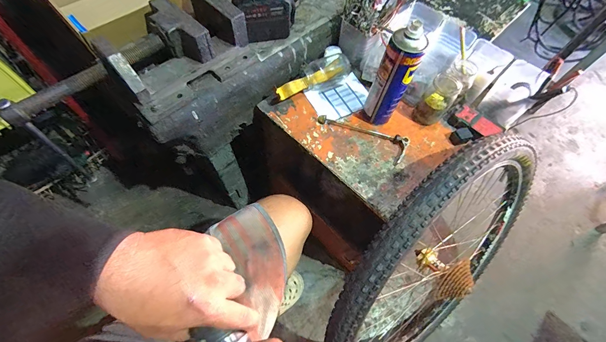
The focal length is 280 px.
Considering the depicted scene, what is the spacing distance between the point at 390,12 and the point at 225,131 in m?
0.462

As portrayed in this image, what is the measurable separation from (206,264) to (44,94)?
40.7cm

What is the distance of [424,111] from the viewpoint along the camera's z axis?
62.0 centimetres

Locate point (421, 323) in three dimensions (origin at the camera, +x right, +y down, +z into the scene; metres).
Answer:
(0.344, 0.442, 0.820)

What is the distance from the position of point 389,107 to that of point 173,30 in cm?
43.5

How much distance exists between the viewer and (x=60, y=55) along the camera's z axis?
0.868m

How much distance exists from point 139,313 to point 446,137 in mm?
629

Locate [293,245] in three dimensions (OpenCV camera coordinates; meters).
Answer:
(-0.018, 0.136, 0.516)

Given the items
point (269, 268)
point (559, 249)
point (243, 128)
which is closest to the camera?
point (269, 268)

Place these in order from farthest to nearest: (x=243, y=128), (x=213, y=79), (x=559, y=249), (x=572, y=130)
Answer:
1. (x=572, y=130)
2. (x=559, y=249)
3. (x=243, y=128)
4. (x=213, y=79)

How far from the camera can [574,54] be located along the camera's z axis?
130.3 centimetres

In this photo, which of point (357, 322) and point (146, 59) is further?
point (146, 59)

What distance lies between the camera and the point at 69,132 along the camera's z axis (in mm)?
980

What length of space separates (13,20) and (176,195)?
0.648 meters

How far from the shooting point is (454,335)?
867 millimetres

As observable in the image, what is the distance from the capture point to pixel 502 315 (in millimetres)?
906

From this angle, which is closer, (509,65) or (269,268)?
(269,268)

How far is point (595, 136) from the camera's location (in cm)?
125.7

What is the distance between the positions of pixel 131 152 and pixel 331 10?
95.0cm

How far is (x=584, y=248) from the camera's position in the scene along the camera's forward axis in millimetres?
1009

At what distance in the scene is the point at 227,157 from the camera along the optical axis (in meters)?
0.725

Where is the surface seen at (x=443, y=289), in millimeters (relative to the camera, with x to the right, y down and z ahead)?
(305, 257, 612)

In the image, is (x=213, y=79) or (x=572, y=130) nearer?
(x=213, y=79)
